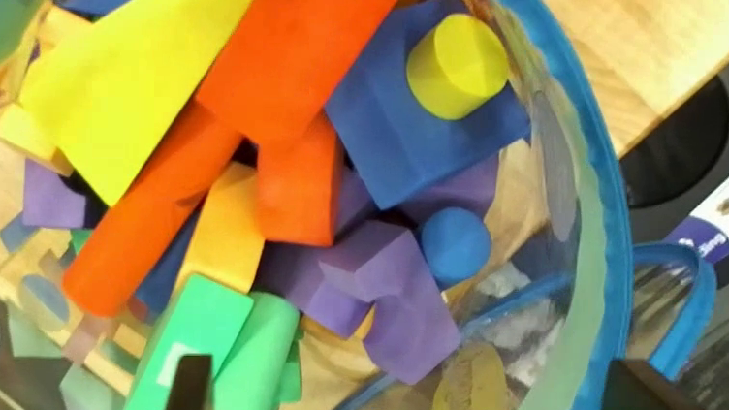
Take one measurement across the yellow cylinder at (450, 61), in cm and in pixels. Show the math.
Physical span ≈ 3.5 cm
Endpoints: (426, 34), (486, 101)
Apparent span = √((486 − 426)² + (101 − 34)²) = 90 px
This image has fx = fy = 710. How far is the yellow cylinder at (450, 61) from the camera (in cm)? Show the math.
Depth = focal length × physical span ÷ apparent span = 710 × 3.5 ÷ 90 = 27.6 cm
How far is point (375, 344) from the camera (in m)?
0.39
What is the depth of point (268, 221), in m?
0.37
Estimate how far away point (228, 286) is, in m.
0.38
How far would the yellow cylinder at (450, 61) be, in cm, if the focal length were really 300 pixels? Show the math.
Depth = focal length × physical span ÷ apparent span = 300 × 3.5 ÷ 90 = 11.7 cm
